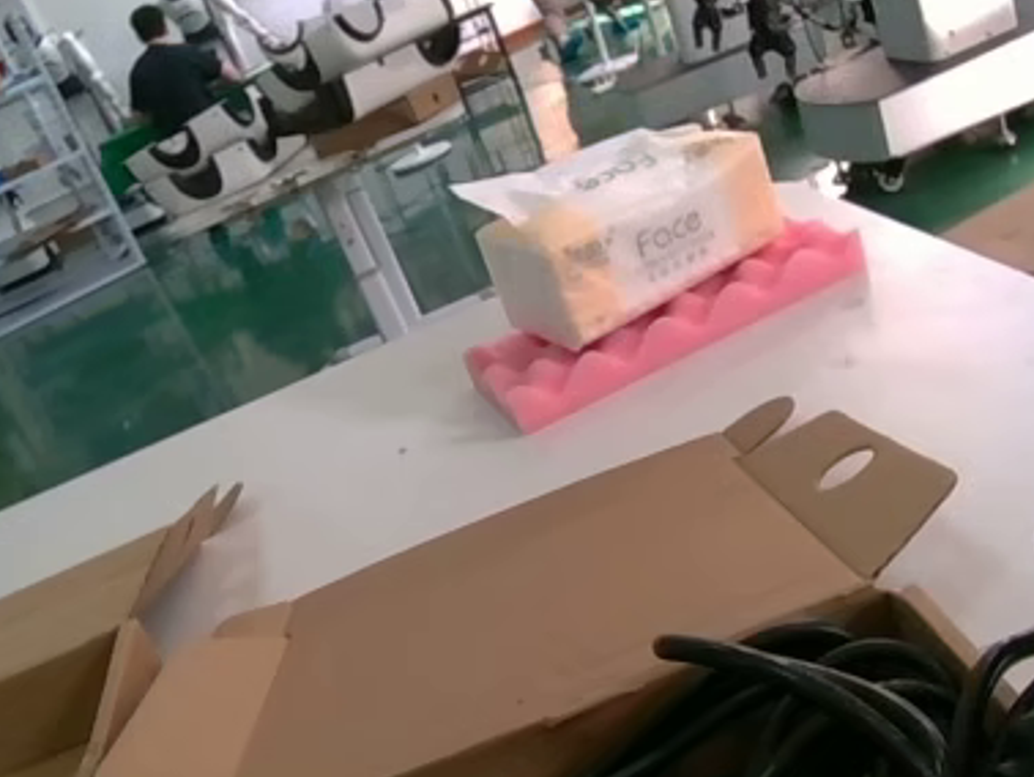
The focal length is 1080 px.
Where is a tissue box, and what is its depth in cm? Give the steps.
Position in the image: (614, 228)
Endpoints: (493, 275), (773, 188)
Apparent size = sqrt((773 - 493)^2 + (275 - 188)^2) = 293 px
Physical size: about 17.2 cm
Depth = focal length * physical size / apparent size = 1080 * 17.2 / 293 = 63.4 cm
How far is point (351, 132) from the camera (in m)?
1.826
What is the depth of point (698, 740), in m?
0.326
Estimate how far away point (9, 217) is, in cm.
556.7
